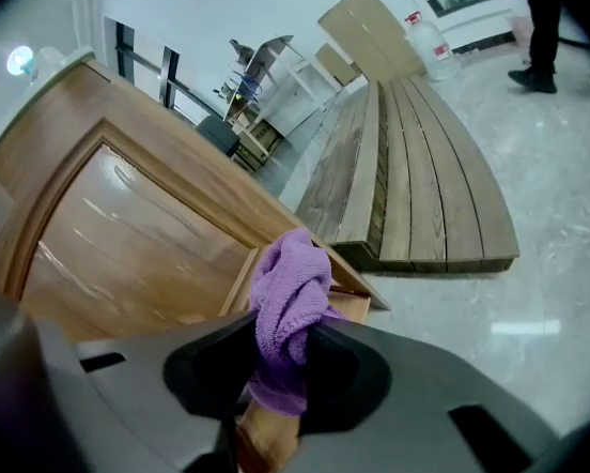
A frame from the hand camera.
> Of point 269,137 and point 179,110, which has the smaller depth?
Point 269,137
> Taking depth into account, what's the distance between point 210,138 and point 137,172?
172.3 centimeters
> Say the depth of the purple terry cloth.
8.7 centimeters
